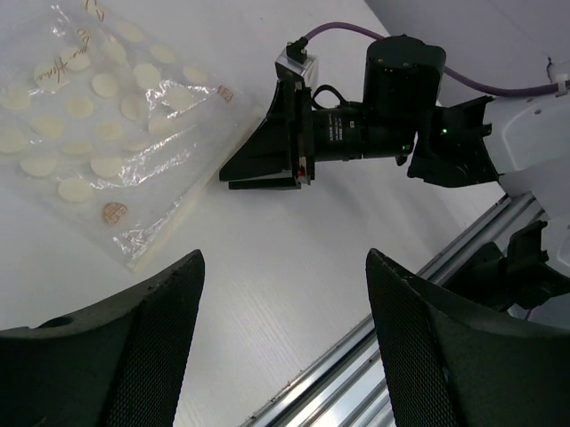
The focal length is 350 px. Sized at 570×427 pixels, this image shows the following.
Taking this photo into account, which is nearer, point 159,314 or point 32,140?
point 159,314

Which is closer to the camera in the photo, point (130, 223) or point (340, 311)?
point (130, 223)

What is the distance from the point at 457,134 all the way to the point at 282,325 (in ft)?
0.880

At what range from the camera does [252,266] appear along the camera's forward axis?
401 millimetres

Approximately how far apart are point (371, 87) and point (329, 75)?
0.286m

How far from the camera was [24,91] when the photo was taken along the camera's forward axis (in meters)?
0.369

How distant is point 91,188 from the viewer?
36.0cm

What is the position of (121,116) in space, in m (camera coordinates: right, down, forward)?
(-0.188, -0.109, 0.403)

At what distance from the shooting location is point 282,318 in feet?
1.291

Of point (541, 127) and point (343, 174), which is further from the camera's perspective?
point (343, 174)

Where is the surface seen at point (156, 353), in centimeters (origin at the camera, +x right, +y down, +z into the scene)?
(-3.5, 4.0, 9.5)

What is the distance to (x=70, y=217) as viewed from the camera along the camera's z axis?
342 millimetres

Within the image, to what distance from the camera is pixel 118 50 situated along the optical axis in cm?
43.5

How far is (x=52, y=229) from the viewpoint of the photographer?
1.086ft

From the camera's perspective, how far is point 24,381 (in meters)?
0.052

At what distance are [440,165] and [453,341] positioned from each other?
293 mm

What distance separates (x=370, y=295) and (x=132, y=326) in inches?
3.63

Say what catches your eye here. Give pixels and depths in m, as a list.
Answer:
- pale strip [179, 212]: 0.390 m
